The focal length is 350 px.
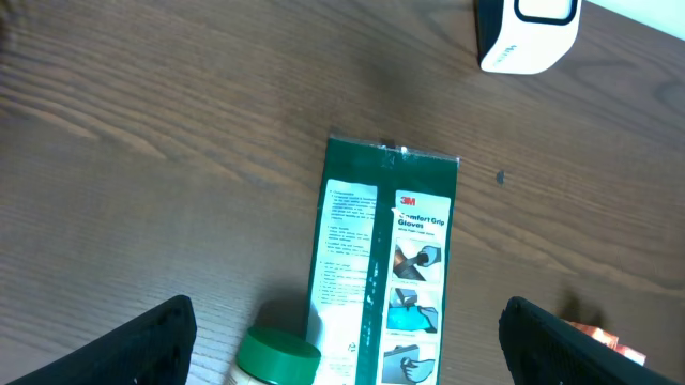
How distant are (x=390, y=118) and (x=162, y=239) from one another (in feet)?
0.826

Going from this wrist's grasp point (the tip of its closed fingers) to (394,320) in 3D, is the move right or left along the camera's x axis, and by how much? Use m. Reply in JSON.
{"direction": "right", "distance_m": 0.048}

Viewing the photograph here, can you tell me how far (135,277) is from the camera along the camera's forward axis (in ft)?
0.996

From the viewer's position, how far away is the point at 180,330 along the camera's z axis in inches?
3.53

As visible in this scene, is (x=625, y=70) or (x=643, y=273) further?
(x=625, y=70)

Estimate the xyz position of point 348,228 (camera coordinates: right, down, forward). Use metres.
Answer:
(0.003, 0.035, 0.339)

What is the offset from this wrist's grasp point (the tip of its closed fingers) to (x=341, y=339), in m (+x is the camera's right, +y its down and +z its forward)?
(-0.002, 0.102, 0.224)

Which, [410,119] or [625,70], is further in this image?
[625,70]

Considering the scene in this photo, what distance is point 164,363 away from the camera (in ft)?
0.271

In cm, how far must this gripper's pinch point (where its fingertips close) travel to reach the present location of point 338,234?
24.2

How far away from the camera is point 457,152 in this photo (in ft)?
1.245

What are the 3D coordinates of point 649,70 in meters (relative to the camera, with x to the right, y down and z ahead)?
(0.396, -0.160, 0.448)

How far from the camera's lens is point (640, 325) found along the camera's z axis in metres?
0.391

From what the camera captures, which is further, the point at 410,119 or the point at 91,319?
the point at 410,119

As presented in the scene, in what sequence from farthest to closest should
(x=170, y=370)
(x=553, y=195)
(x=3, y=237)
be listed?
(x=553, y=195)
(x=3, y=237)
(x=170, y=370)

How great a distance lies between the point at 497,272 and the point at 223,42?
1.215 ft

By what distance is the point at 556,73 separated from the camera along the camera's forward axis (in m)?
0.420

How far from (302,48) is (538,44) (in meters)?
0.247

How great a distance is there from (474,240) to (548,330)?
1.020 ft

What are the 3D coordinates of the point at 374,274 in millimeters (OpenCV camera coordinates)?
(28, 79, 335)

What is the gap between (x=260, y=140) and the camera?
0.341m

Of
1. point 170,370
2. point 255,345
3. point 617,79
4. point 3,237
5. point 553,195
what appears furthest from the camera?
point 617,79

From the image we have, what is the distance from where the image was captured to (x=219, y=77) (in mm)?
343

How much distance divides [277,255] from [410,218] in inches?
5.32

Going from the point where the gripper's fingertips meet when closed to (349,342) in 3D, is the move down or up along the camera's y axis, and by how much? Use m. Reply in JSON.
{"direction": "down", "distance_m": 0.105}

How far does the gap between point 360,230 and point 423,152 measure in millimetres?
110

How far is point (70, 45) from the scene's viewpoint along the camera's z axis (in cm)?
32.1
